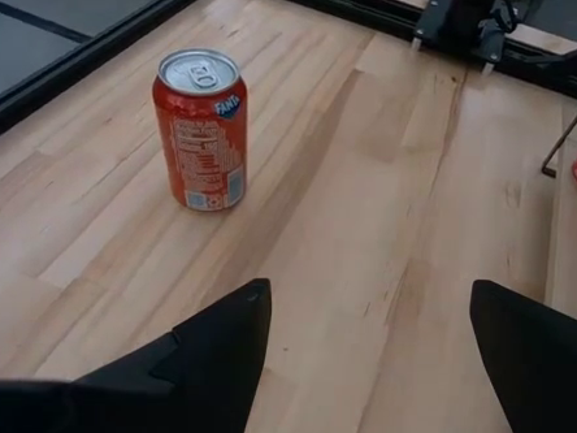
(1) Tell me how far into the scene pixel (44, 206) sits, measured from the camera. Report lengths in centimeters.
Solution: Looks like 36.8 centimeters.
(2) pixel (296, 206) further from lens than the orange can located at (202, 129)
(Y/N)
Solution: Y
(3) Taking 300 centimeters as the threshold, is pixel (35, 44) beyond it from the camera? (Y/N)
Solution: N
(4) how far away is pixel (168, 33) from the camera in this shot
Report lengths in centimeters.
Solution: The depth is 55.5 centimeters.
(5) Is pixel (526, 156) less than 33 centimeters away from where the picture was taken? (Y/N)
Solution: N
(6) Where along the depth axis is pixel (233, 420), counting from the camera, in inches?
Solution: Around 3.1 inches.
